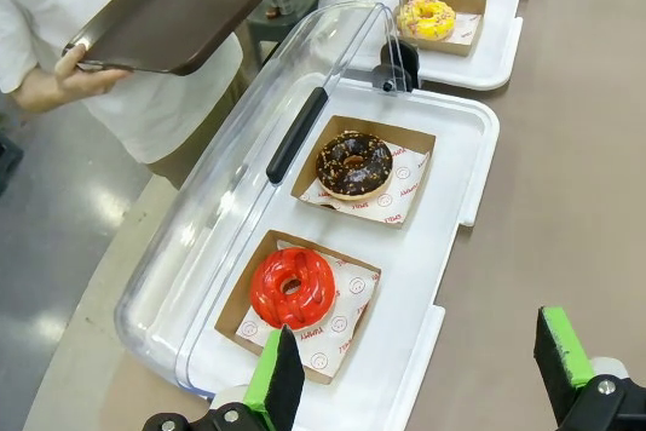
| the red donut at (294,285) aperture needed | 0.091 meters. |
